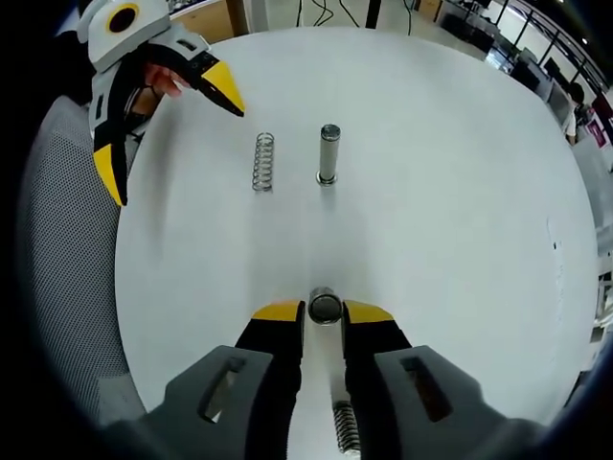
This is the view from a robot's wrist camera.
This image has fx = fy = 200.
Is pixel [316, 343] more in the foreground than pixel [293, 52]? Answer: yes
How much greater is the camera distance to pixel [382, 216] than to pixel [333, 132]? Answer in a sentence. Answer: Seen from the camera, pixel [382, 216] lies further off than pixel [333, 132] by about 4.7 centimeters.
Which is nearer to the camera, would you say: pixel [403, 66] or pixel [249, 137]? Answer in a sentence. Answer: Measured from the camera, the closer of pixel [403, 66] and pixel [249, 137] is pixel [249, 137].
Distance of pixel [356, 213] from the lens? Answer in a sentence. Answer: From the lens, pixel [356, 213] is about 16.1 centimeters away.
